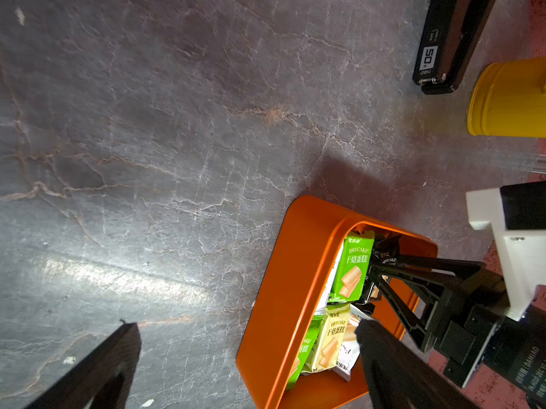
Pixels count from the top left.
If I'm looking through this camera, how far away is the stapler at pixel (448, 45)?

0.237 m

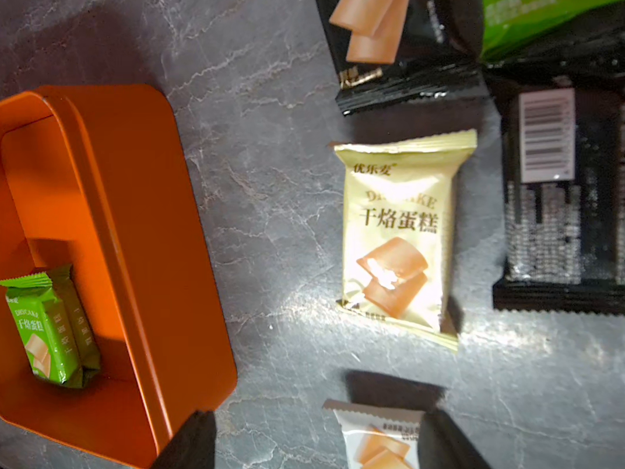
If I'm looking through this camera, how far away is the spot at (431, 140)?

0.139 m

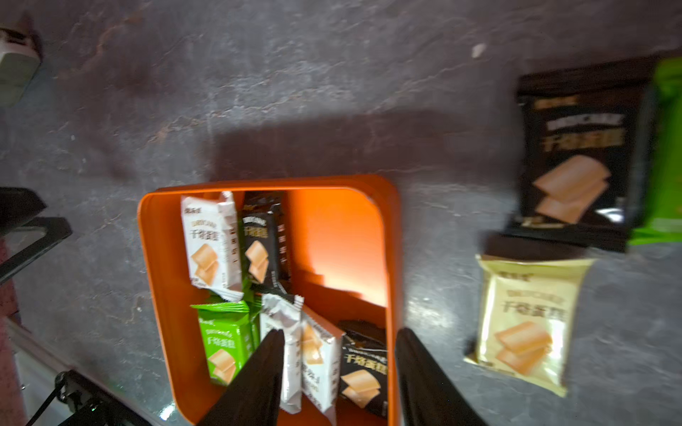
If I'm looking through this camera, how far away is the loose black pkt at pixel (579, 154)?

0.119 m

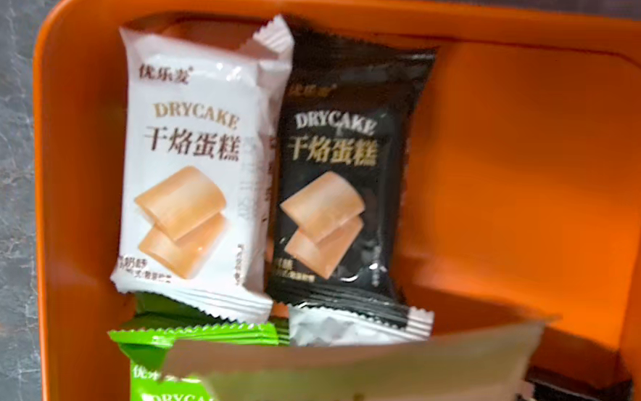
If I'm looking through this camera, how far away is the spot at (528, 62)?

0.167 m

